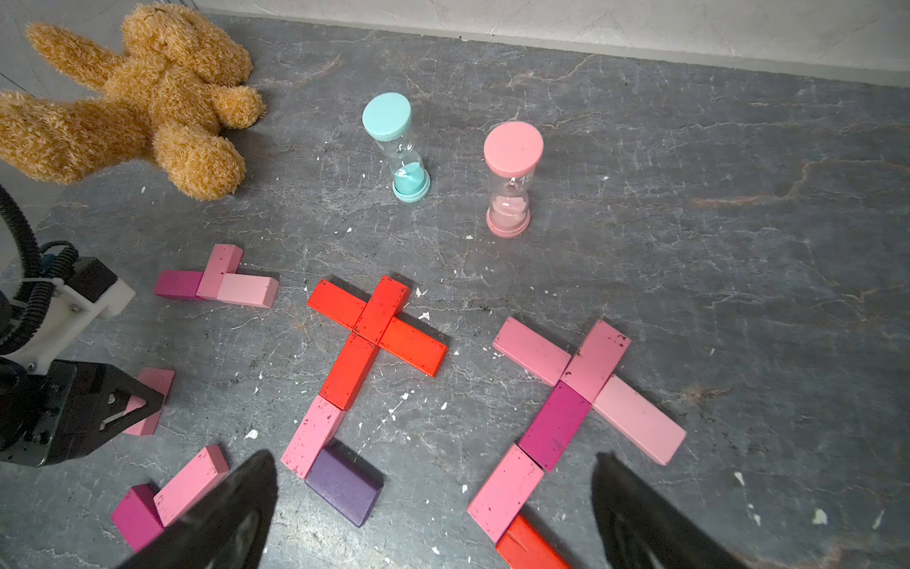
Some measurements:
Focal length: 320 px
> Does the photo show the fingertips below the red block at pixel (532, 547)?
No
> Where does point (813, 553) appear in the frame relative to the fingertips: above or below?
Below
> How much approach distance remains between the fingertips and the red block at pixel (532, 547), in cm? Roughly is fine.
About 7 cm
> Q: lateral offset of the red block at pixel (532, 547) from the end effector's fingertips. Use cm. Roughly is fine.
7 cm to the right
